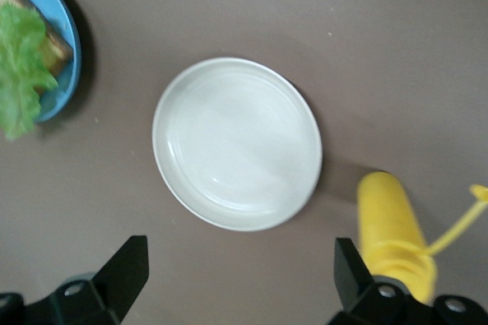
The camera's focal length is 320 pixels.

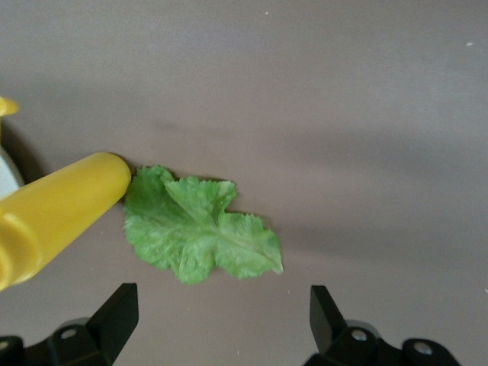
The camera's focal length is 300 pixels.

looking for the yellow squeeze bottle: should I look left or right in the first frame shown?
Right
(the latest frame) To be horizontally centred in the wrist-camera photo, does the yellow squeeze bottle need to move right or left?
Right
